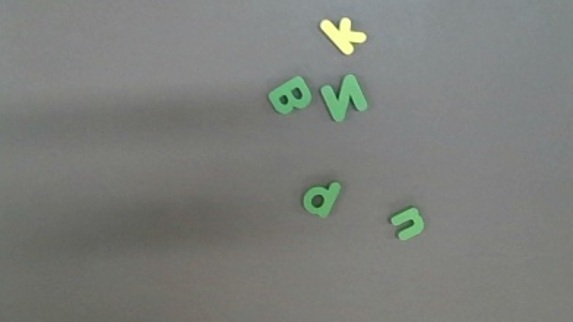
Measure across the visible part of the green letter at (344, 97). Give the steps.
Real size ≈ 2.9 cm
Edge pixels: (328, 105), (361, 90)
Size in pixels = sqrt((361 - 328)^2 + (105 - 90)^2) = 36 px
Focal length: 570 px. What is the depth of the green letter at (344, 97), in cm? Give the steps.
Distance from the camera = focal length * real size / size in pixels = 570 * 2.9 / 36 = 45.9 cm
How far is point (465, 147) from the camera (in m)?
0.467
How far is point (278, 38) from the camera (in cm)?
45.4
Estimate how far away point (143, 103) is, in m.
0.464
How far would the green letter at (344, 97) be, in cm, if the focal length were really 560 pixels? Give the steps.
Distance from the camera = focal length * real size / size in pixels = 560 * 2.9 / 36 = 45.1 cm
